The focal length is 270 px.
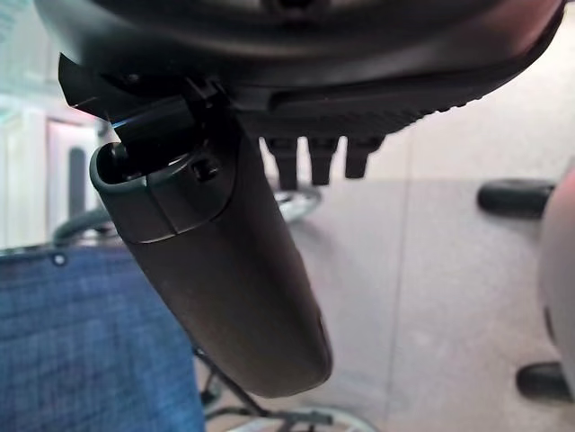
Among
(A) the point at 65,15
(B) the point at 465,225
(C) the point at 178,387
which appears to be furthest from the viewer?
(B) the point at 465,225

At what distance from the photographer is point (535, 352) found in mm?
506

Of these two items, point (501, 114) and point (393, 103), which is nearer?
point (393, 103)

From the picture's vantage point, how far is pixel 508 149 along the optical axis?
1.726 feet

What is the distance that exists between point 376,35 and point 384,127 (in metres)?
0.033

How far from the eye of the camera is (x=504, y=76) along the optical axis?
5.5 centimetres

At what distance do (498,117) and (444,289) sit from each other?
36.1 centimetres

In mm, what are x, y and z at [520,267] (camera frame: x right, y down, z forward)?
(455, 86, 526)

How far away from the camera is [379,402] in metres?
0.669

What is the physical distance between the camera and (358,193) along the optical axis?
66.1cm

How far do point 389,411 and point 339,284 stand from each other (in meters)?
0.319

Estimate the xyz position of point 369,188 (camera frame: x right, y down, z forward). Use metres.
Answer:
(0.198, -0.084, 0.648)

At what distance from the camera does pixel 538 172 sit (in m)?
0.504

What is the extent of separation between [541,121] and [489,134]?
0.265ft

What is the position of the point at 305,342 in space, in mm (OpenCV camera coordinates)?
(6, 38, 87)

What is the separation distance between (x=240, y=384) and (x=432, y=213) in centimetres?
61.1

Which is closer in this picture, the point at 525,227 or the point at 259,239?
the point at 259,239

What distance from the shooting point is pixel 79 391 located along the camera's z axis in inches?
12.94

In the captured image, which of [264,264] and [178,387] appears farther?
[178,387]

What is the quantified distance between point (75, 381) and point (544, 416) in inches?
30.62

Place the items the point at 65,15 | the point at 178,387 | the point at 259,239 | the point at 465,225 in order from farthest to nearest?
the point at 465,225 > the point at 178,387 > the point at 259,239 > the point at 65,15

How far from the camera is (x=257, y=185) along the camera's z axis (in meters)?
0.069

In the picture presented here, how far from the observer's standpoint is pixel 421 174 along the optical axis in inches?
23.48
